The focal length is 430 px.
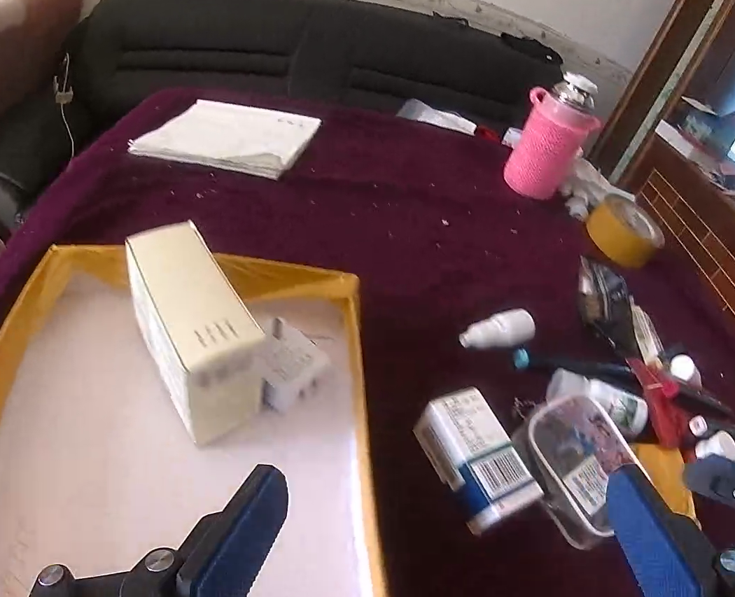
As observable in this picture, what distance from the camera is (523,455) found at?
24.0cm

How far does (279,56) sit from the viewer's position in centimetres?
120.3

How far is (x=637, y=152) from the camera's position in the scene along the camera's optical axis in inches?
51.30

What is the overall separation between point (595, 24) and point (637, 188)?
0.78 meters

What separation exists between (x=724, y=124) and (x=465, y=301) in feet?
4.14

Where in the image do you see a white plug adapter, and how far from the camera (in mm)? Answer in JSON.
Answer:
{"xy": [294, 363], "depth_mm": 237}

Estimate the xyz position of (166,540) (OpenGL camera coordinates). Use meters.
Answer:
(-0.103, -0.111, -0.169)

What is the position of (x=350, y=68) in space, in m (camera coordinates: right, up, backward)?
(-0.082, 0.740, -1.243)

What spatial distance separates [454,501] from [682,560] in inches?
7.09

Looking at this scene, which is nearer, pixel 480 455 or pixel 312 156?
pixel 480 455

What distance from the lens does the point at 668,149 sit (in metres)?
1.13

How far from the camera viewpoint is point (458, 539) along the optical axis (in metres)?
0.20

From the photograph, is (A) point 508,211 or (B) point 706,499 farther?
(A) point 508,211

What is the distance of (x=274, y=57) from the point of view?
3.934ft

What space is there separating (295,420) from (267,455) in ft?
0.09

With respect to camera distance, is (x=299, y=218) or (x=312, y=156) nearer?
(x=299, y=218)

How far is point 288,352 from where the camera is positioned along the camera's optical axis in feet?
0.79

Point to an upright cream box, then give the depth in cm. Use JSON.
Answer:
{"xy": [189, 328], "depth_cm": 18.0}

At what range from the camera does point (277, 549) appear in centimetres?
18.0

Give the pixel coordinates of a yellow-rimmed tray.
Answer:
[356,415]
